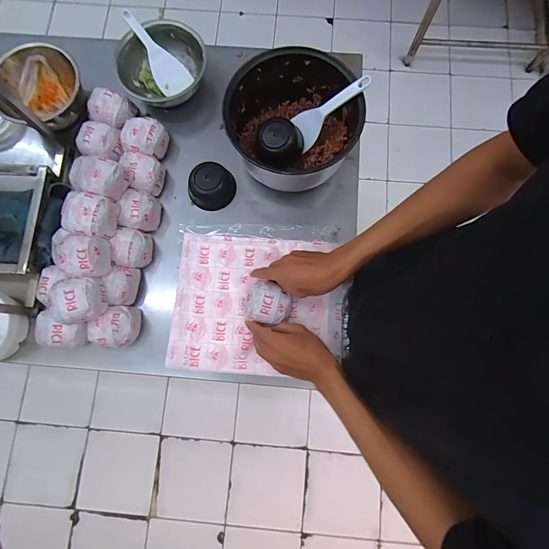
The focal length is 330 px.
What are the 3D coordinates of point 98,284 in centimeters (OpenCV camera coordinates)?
(-29.6, 1.6, 56.0)

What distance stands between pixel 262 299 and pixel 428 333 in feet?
0.872

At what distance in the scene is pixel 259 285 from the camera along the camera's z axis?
577 millimetres

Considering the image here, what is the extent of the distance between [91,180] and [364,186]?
154.0cm

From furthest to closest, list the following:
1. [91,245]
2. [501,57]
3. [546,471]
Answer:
[501,57] > [91,245] > [546,471]

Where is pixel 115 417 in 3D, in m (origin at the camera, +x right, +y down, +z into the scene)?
(-0.648, 0.582, 1.360)

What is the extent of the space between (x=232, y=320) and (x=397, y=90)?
5.148ft

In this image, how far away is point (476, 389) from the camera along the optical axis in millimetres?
463

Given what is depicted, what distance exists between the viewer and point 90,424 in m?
1.352

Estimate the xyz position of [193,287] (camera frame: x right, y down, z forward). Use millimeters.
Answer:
(-150, 24, 619)

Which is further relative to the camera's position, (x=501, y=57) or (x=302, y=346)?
(x=501, y=57)

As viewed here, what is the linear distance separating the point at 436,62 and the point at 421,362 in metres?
1.708

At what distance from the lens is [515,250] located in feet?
1.451

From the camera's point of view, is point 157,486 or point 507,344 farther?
point 157,486

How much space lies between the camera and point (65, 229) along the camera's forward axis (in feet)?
1.872

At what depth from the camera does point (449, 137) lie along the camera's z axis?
61.21 inches

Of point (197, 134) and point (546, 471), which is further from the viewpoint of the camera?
point (197, 134)

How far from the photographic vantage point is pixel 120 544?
4.124ft

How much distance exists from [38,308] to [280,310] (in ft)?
1.436

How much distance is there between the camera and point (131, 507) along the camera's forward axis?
4.242 feet

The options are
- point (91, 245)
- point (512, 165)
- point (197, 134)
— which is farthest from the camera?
point (197, 134)

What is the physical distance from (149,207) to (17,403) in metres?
1.270

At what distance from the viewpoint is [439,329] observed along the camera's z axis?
1.626 feet
